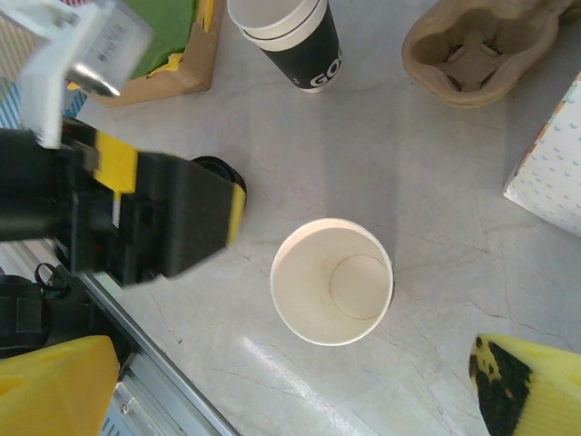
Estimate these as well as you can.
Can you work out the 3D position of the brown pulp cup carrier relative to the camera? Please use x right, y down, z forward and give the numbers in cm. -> (17.7, -16.3, 33.9)
